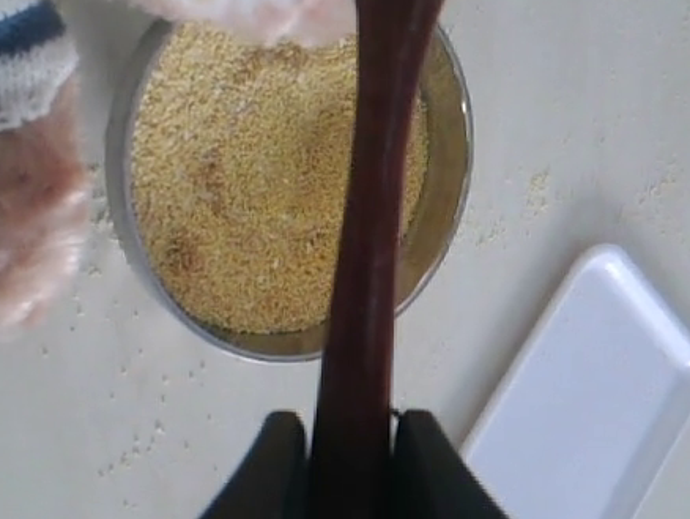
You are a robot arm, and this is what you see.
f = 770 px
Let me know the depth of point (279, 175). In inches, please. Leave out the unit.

11.1

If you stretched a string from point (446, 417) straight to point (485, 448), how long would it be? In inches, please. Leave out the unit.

1.6

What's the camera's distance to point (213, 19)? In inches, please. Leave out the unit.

6.0

